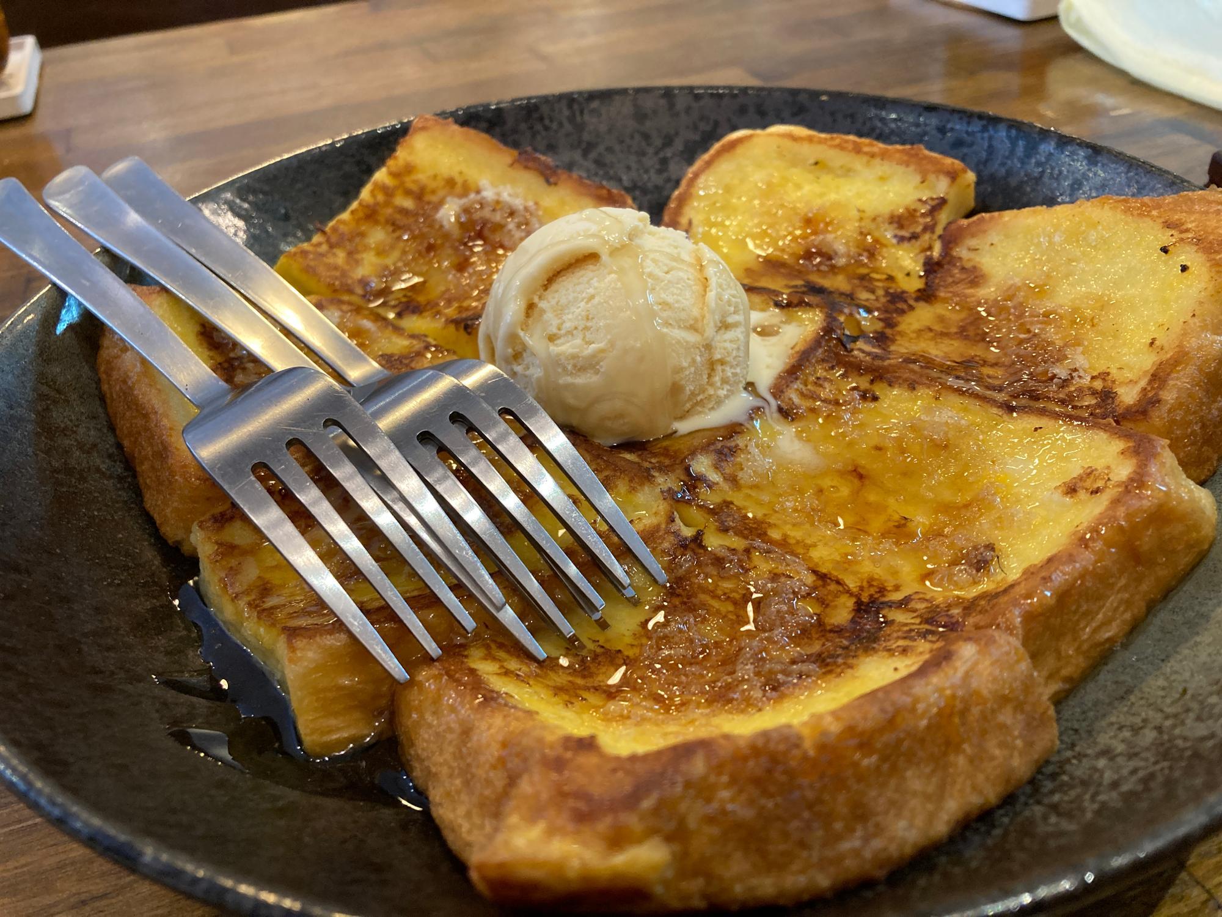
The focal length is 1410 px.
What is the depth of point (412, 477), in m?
0.24
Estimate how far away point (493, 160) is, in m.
0.34
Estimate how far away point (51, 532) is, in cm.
26.0
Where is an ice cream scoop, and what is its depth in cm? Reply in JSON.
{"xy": [618, 325], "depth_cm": 27.4}
